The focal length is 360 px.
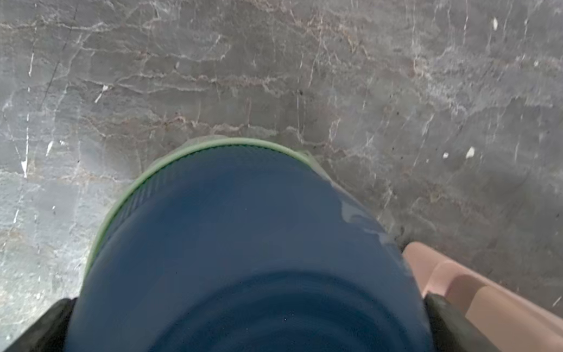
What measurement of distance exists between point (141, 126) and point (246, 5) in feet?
0.236

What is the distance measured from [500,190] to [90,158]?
0.224 m

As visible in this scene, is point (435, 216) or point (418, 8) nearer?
point (418, 8)

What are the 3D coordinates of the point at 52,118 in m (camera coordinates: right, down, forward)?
(-0.100, -0.023, 0.148)

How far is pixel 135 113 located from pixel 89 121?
0.065ft

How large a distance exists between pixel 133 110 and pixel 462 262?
0.197m

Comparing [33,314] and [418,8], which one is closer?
[33,314]

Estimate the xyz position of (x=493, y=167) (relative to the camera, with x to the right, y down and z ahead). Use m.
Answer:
(0.121, -0.007, 0.223)

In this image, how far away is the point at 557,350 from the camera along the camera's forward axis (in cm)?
15.4

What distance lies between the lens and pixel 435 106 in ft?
0.670

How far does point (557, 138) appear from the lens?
9.21 inches

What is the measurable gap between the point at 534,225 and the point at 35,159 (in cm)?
27.5

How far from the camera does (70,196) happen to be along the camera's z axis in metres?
0.157

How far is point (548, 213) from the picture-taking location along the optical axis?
24.2 centimetres

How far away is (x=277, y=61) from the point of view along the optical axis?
173 mm

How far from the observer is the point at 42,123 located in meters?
0.147

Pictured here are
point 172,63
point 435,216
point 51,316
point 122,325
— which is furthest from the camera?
point 435,216

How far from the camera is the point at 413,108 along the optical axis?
0.200 metres

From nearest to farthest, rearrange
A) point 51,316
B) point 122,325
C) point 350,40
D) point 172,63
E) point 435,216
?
1. point 122,325
2. point 51,316
3. point 172,63
4. point 350,40
5. point 435,216

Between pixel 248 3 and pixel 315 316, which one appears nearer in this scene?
pixel 315 316

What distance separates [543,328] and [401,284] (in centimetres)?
11.2

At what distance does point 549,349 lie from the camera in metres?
0.155

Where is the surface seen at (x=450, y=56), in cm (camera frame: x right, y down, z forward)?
(9.1, -6.2, 20.1)
